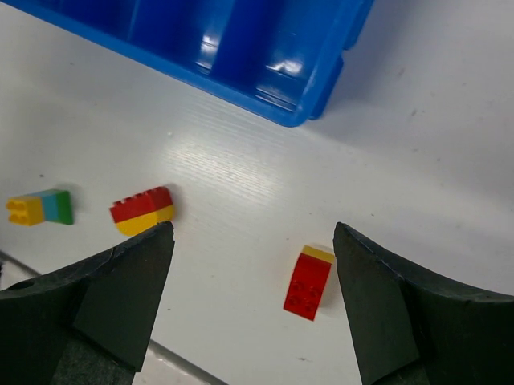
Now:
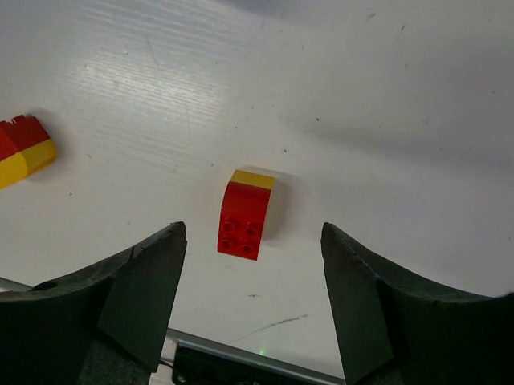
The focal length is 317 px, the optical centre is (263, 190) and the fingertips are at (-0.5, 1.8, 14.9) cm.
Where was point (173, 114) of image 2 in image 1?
[266, 198]
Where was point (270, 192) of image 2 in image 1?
[331, 265]
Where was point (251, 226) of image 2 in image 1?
[314, 290]
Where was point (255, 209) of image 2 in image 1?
[318, 277]
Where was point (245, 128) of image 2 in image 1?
[317, 215]
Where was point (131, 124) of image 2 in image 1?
[233, 202]
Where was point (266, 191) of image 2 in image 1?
[328, 264]
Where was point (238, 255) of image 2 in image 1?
[300, 314]
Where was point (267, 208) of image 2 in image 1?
[327, 277]
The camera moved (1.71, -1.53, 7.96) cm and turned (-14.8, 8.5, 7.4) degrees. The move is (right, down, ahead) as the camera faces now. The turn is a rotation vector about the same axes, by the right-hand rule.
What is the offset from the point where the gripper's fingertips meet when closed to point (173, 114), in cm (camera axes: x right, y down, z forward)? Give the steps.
Match in image 1: (266, 198)
Lens distortion: small
With the camera's turn undone = (266, 198) rotated by (14.8, -8.5, -7.4) degrees = (214, 117)
Parallax in x = 214 − 173 = 41 px
Pixels from centre = 214 − 263 = -49 px
Depth = (focal length × move right − pixels from centre × move ahead) / parallax = (317 × 1.71 − (-49) × 7.96) / 41 = (542.07 − (-390.04)) / 41 = 932.11 / 41 = 22.7 cm
Right of the camera = (x − centre x) × depth / focal length = (173 − 263) × 22.7 / 317 = -6.4 cm
Down from the camera = (y − centre y) × depth / focal length = (114 − 190) × 22.7 / 317 = -5.4 cm
Offset = (right, down, depth) − fingertips = (-6.4, -5.4, 22.7) − (-0.5, 1.8, 14.9) = (-5.9, -7.2, 7.8) cm
Would closing now pinch that exact spot? no
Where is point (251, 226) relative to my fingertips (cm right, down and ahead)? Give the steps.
Match in image 1: (314, 290)
Lens distortion: small
With the camera's turn undone = (314, 290) rotated by (14.8, -8.5, -7.4) degrees = (272, 200)
Parallax in y = 200 − 226 = -26 px
Pixels from centre = 200 − 190 = 10 px
Depth = (focal length × move down − pixels from centre × move ahead) / parallax = (317 × (-1.53) − 10 × 7.96) / (-26) = (-485.01 − 79.6) / (-26) = -564.61 / (-26) = 21.7 cm
Right of the camera = (x − centre x) × depth / focal length = (251 − 263) × 21.7 / 317 = -0.8 cm
Down from the camera = (y − centre y) × depth / focal length = (226 − 190) × 21.7 / 317 = 2.5 cm
Offset = (right, down, depth) − fingertips = (-0.8, 2.5, 21.7) − (-0.5, 1.8, 14.9) = (-0.3, 0.7, 6.8) cm
Would closing now pinch that exact spot? no
